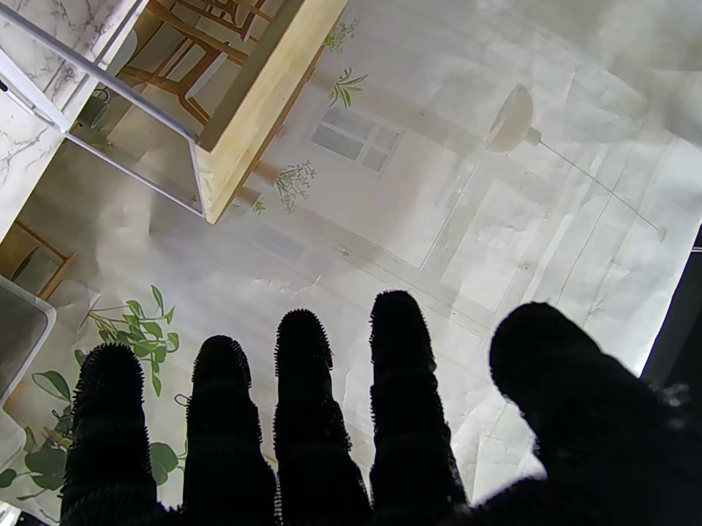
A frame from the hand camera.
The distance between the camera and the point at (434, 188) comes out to 737 millimetres.
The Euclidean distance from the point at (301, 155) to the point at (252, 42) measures 255 millimetres.
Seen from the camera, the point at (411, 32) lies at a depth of 762 millimetres.
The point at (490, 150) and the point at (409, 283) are 288 millimetres apart.
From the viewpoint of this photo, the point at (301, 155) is 746 millimetres away.
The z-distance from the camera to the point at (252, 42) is 777 millimetres.
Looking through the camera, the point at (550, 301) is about 781 millimetres away.
